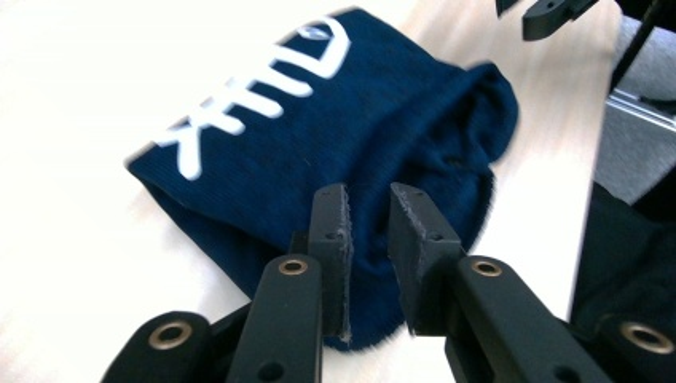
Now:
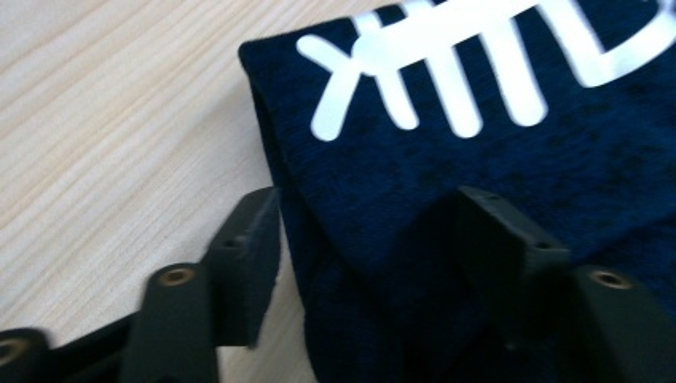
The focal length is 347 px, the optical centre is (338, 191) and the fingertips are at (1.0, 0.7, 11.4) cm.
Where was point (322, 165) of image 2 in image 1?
[202, 190]
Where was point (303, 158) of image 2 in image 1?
[190, 195]
